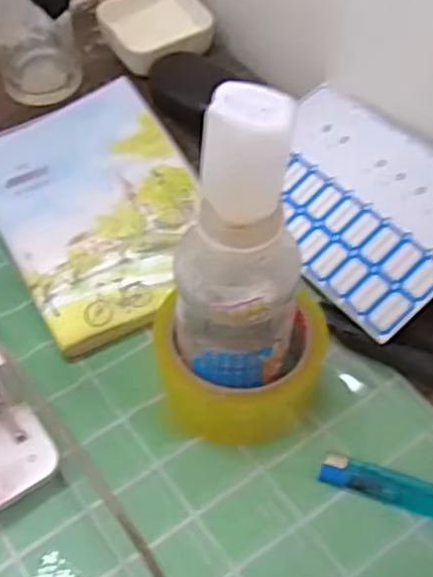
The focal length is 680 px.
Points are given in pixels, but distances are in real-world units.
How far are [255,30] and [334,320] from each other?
281 mm

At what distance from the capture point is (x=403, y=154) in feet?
1.58

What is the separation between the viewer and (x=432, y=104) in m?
0.47

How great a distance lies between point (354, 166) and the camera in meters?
0.49

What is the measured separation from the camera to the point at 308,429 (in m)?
0.40

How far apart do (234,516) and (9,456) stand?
0.13 meters

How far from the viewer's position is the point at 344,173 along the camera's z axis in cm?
49.1

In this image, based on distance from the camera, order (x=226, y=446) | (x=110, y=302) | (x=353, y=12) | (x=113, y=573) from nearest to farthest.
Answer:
(x=113, y=573) → (x=226, y=446) → (x=110, y=302) → (x=353, y=12)

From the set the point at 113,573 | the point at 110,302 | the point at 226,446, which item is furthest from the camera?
the point at 110,302

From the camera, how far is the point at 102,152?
1.718ft

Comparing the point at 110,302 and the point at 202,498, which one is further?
the point at 110,302

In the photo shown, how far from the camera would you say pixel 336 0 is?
0.51 meters

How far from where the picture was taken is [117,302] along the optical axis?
0.44 metres

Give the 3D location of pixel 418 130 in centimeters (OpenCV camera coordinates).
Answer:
(13.4, -10.2, 48.3)

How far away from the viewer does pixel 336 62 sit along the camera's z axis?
53.3 cm

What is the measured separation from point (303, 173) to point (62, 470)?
0.27 metres

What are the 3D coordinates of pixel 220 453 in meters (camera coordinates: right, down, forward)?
(0.002, 0.099, 0.392)

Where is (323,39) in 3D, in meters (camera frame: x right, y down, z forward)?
(0.077, -0.177, 0.533)

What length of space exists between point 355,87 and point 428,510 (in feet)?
1.01

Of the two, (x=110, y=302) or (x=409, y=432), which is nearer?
(x=409, y=432)

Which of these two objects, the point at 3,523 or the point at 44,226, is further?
the point at 44,226

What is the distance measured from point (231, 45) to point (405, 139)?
21.3 centimetres

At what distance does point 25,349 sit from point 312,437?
0.19 meters
